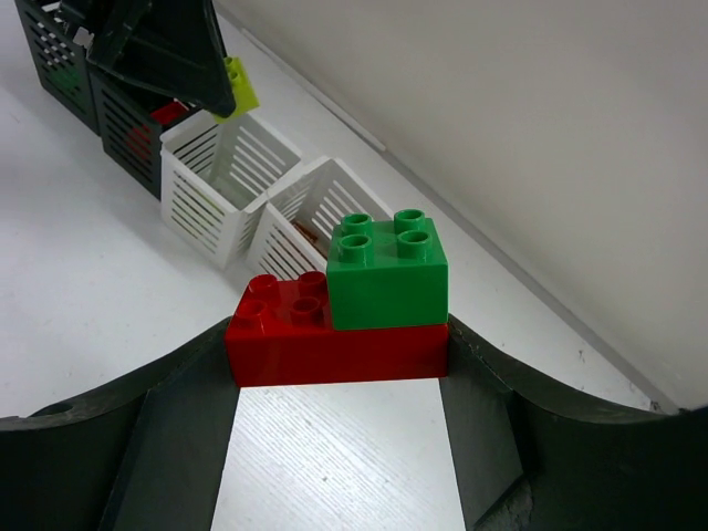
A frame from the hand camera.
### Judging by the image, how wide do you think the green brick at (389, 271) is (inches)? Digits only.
1.2

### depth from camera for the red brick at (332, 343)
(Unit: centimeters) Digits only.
12.4

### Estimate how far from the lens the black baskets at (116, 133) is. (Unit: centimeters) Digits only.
36.4

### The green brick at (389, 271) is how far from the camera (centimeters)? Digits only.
11.3

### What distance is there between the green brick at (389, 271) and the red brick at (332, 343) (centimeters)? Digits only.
2.8

